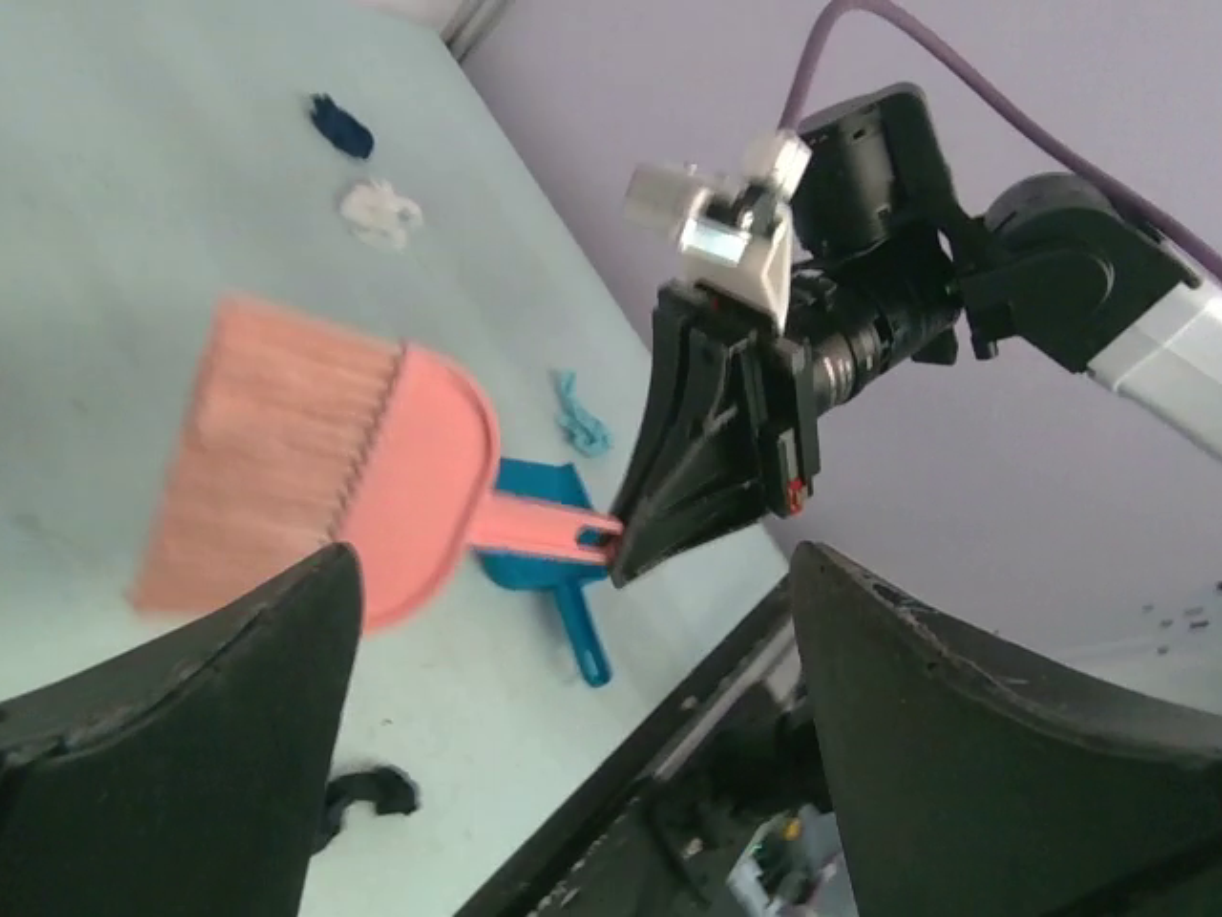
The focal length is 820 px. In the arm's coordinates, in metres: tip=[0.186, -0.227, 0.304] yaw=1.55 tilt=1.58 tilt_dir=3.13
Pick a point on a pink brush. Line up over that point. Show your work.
Pink brush: at (337, 449)
Going straight down, the gripper lands at: (111, 880)
Gap right in the image ~ -0.012 m (measured parallel to the ground, though from here the point appears right of the landing spot)
Gap up in the image ~ 0.097 m
Image right, in the arm's axes = (cos(yaw), sin(yaw)) = (cos(1.55), sin(1.55)) = (0.021, 1.000)
Image up, in the arm's axes = (-sin(yaw), cos(yaw)) = (-1.000, 0.021)
Move = gap right * image right + gap up * image up = -0.012 * (0.021, 1.000) + 0.097 * (-1.000, 0.021) = (-0.097, -0.010) m
New position = tip + move = (0.186, -0.227) + (-0.097, -0.010) = (0.089, -0.237) m
Length of the move = sqrt((-0.097)**2 + (-0.010)**2) = 0.098 m
Lined up before moving (within 0.02 m)? 0.098 >= 0.02, so no
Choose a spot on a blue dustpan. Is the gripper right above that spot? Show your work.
Blue dustpan: at (545, 581)
Going straight down, the gripper lands at: (111, 880)
Gap right in the image ~ 0.203 m
Gap up in the image ~ 0.215 m
Image right, in the arm's axes = (cos(yaw), sin(yaw)) = (cos(1.55), sin(1.55)) = (0.021, 1.000)
Image up, in the arm's axes = (-sin(yaw), cos(yaw)) = (-1.000, 0.021)
Move = gap right * image right + gap up * image up = 0.203 * (0.021, 1.000) + 0.215 * (-1.000, 0.021) = (-0.211, 0.208) m
New position = tip + move = (0.186, -0.227) + (-0.211, 0.208) = (-0.025, -0.019) m
Length of the move = sqrt((-0.211)**2 + 0.208**2) = 0.296 m
Lined up (within 0.02 m)? 0.296 >= 0.02, so no
